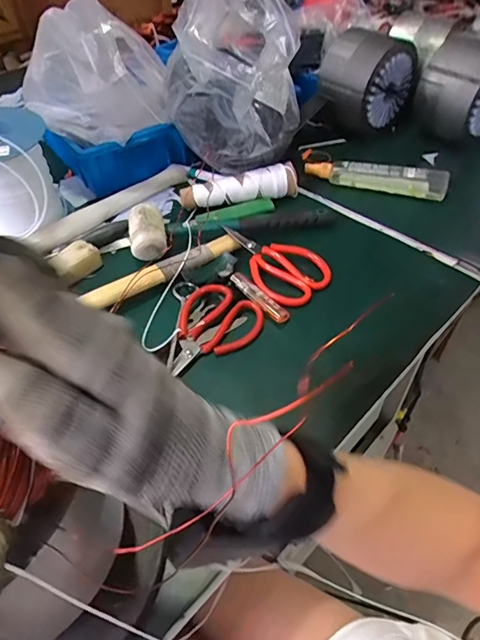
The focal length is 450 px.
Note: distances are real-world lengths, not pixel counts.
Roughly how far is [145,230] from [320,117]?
0.445m

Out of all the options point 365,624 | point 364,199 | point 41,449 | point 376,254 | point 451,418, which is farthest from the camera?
point 451,418

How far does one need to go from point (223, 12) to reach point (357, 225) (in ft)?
1.070

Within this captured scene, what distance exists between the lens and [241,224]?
61.6 cm

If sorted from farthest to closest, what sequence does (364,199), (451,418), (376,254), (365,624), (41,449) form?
1. (451,418)
2. (364,199)
3. (376,254)
4. (365,624)
5. (41,449)

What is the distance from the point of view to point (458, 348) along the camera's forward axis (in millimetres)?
1438

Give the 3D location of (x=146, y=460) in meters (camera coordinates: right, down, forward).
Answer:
(-0.035, 0.053, 0.168)

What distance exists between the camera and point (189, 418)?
0.600ft

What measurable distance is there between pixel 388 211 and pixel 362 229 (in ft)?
0.309

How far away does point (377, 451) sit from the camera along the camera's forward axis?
2.726ft

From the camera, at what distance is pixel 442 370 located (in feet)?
4.635

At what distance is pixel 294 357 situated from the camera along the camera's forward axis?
487 mm

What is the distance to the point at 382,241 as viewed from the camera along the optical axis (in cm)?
60.3

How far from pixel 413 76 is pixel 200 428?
788mm

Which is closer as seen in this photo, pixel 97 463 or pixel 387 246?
pixel 97 463

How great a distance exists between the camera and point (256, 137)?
0.588 metres

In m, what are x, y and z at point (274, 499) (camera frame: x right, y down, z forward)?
(0.016, 0.082, 0.203)

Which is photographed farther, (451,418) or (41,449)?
(451,418)

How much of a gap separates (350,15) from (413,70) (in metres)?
0.167

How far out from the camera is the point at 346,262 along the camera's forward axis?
0.571 meters

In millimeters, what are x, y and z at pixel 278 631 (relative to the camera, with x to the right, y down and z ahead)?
(42, 340, 486)

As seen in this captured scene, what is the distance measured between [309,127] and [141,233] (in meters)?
0.441

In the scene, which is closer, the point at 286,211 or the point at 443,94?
the point at 286,211
